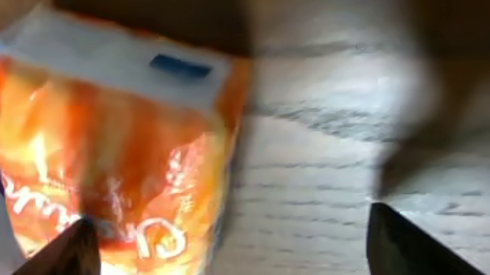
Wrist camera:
### Align with the packet @ (112,101): left or right?
1: left
2: right
1

### Vertical misalignment, gripper frame, to the packet @ (112,101): how much and which way?
1: down by 0.036 m
2: up by 0.036 m
2

### What's the camera's distance to the packet @ (112,101)?
1: 0.130 m
2: 0.079 m
2

